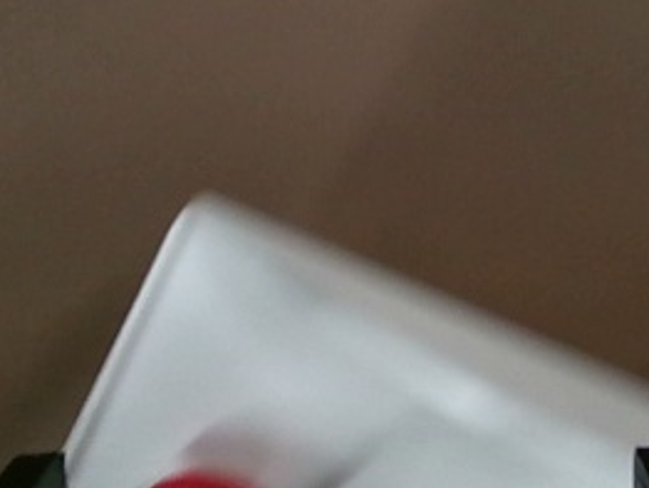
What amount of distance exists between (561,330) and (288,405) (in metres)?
0.193

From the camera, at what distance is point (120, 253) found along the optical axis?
39.1 cm

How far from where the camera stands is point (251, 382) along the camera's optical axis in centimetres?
24.4

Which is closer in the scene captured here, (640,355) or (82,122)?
(82,122)

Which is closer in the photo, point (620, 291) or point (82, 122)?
point (82, 122)

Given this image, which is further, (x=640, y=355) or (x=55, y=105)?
(x=640, y=355)

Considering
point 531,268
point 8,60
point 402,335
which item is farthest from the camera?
point 531,268

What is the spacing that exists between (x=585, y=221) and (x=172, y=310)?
0.211 meters

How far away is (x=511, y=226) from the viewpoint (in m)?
0.390

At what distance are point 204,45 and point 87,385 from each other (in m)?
0.148

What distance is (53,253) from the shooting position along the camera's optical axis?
39.1 cm

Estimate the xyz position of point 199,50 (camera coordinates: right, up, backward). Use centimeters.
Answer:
(-4.7, 7.4, -36.5)

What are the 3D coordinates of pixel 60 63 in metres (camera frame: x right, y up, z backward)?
(-0.099, 0.069, -0.365)

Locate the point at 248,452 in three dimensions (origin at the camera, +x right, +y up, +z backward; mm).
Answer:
(-18, -51, -252)

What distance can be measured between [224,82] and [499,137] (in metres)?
0.110

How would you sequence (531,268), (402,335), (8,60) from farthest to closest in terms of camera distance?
(531,268), (8,60), (402,335)

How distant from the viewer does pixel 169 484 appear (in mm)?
248

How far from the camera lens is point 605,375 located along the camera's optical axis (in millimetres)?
413

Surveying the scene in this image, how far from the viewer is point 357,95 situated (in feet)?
1.219

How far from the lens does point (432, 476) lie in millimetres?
255

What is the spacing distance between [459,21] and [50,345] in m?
0.208

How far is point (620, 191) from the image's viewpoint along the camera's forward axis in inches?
15.19

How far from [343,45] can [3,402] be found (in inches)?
7.86
